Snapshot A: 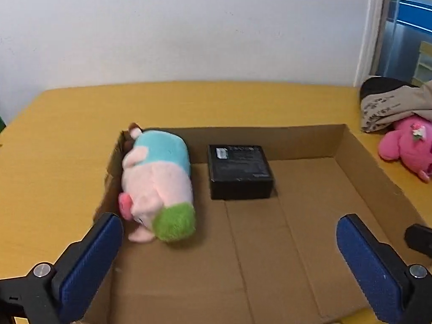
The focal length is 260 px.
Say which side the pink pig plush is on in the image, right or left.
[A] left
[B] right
B
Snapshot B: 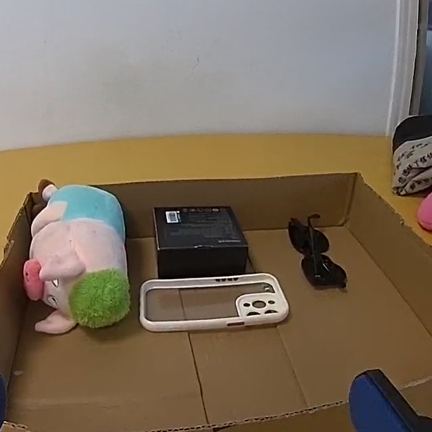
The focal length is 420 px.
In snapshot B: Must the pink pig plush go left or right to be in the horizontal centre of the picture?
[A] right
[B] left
A
